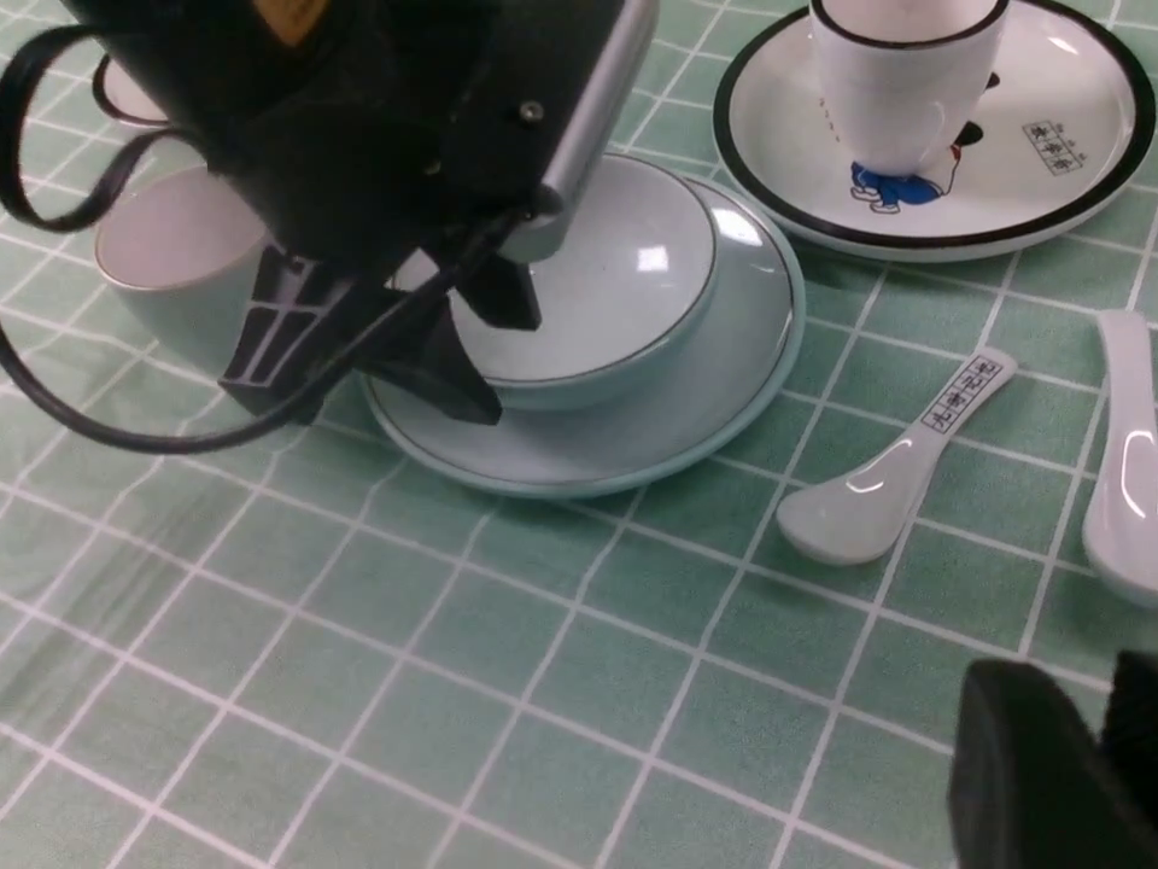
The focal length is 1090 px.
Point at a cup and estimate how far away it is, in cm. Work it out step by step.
Pixel: (900, 50)
Endpoints: (822, 88), (984, 88)
Apparent span = 984 - 822 = 162 px
Real span ≈ 6.5 cm
Distance from the camera = focal length * real span / apparent span = 1090 * 6.5 / 162 = 43.7 cm
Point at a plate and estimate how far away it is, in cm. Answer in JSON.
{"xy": [1051, 149], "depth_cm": 48.7}
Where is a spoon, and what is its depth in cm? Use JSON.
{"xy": [841, 517], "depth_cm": 37.5}
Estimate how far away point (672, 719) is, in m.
0.356
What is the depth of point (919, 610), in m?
0.369
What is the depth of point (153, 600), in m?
0.407
